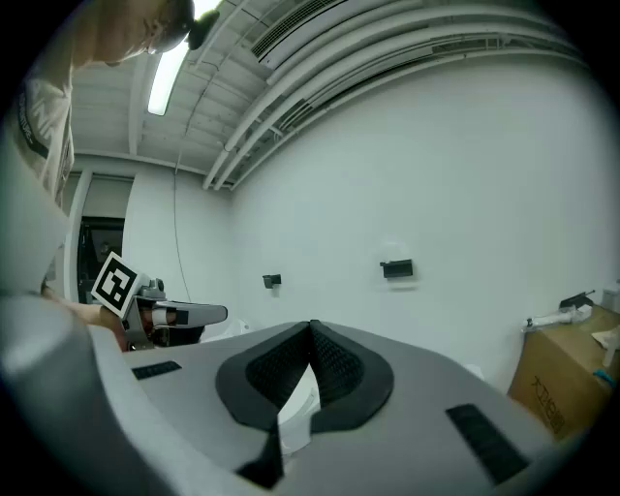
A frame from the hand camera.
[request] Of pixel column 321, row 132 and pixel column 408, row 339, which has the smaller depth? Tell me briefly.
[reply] Pixel column 408, row 339 is closer to the camera.
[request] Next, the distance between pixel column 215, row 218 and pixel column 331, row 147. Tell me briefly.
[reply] Approximately 1.956 meters.
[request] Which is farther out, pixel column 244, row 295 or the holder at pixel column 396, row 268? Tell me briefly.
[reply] Pixel column 244, row 295 is the farther one.
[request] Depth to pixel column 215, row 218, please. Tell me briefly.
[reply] That's 2.036 meters.
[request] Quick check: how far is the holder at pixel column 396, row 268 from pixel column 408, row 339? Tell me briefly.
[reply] It comes to 0.441 meters.
